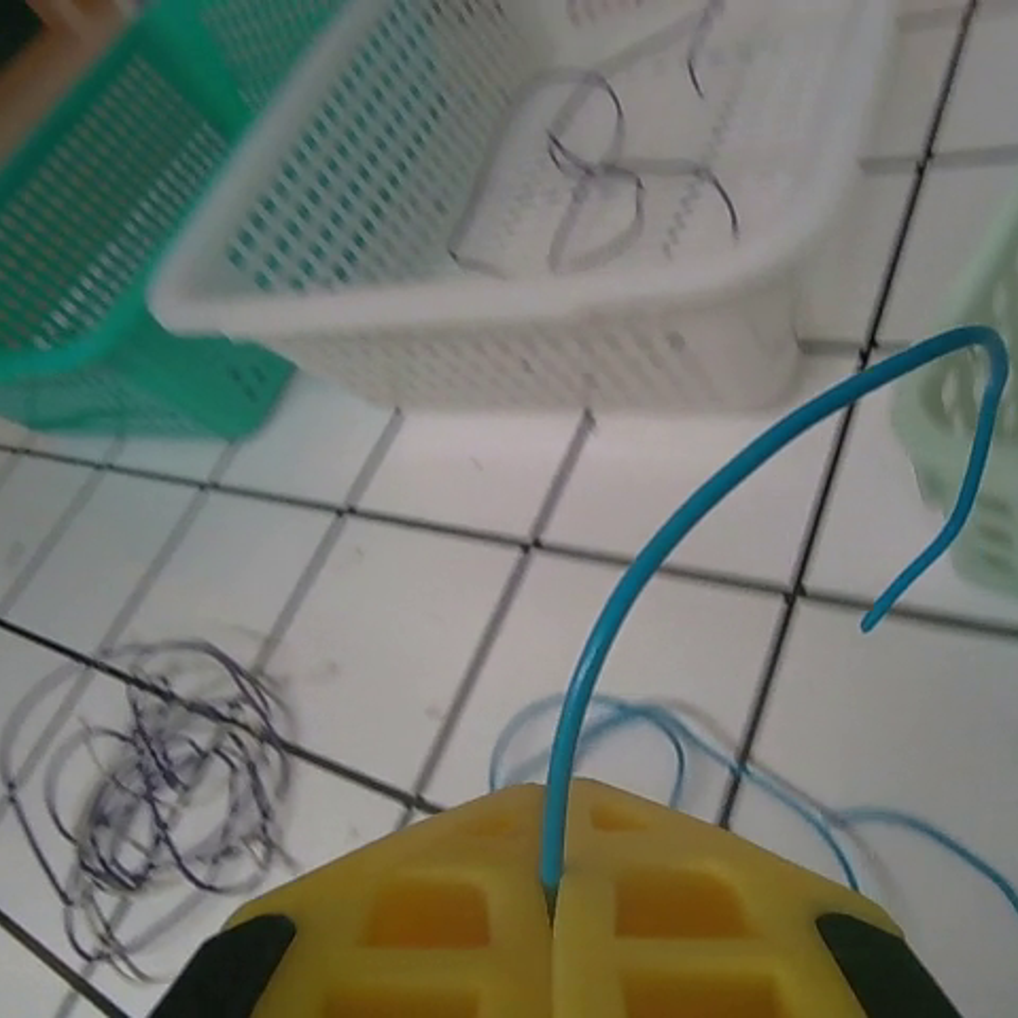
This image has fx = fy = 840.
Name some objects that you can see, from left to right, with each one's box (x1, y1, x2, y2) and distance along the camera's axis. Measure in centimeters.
1. white plastic basket: [151, 0, 895, 409]; 43.3 cm
2. tangled dark wire: [447, 0, 740, 278]; 41.5 cm

